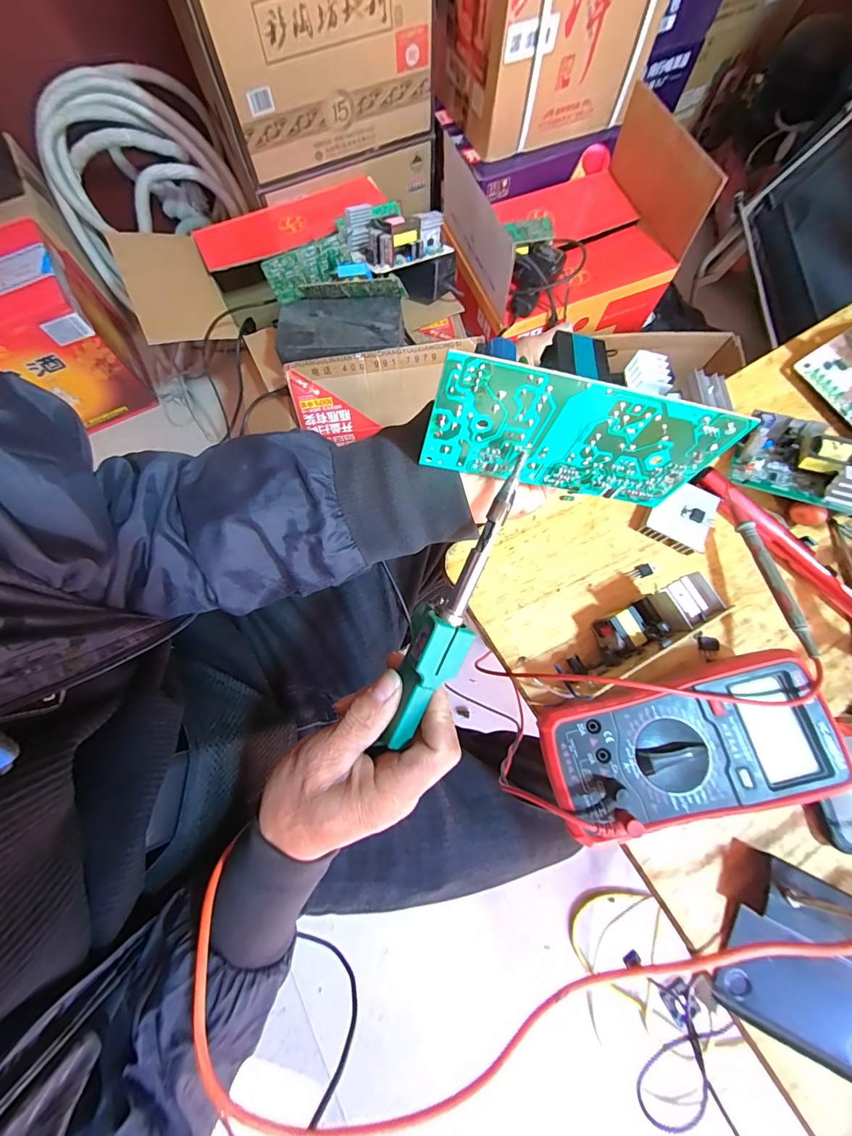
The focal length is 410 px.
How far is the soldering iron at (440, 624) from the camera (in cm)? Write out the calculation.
Edge pixels: (523, 456), (375, 752)
Actual size parallel to the image plane ~ 18.9 cm
Size in pixels = sqrt((523 - 375)**2 + (752 - 456)**2) = 331 px
Depth = focal length * actual size / size in pixels = 410 * 18.9 / 331 = 23.4 cm
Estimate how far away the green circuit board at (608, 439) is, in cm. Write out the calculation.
Edge pixels: (442, 369), (747, 435)
Actual size parallel to the image plane ~ 16.0 cm
Size in pixels = sqrt((747 - 442)**2 + (435 - 369)**2) = 312 px
Depth = focal length * actual size / size in pixels = 410 * 16.0 / 312 = 21.0 cm
